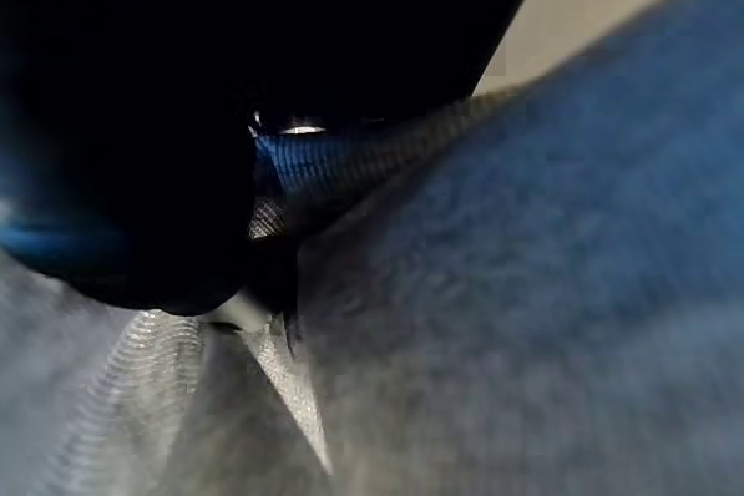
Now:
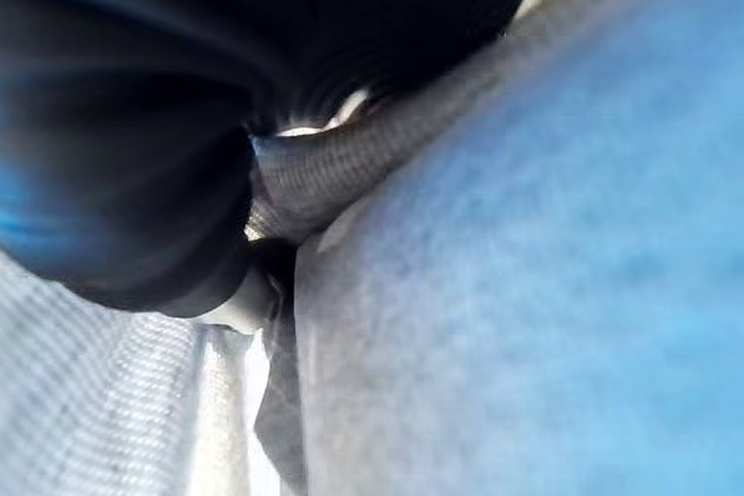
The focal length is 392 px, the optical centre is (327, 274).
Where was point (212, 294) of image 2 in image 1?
on the gripper
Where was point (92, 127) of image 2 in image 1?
moved
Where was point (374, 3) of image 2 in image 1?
moved
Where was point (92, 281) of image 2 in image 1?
on the gripper
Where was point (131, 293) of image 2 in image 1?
on the gripper
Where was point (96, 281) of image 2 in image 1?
on the gripper
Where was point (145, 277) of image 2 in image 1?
on the gripper
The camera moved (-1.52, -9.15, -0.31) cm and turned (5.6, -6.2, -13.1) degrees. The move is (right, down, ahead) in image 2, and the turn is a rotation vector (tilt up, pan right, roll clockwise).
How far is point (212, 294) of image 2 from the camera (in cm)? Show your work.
Match in image 1: it moves with the camera, so can't triangulate
Depth by eye ≈ 7.5 cm
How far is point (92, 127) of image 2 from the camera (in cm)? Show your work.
Match in image 1: it moved, so can't triangulate
Depth by eye ≈ 4.1 cm
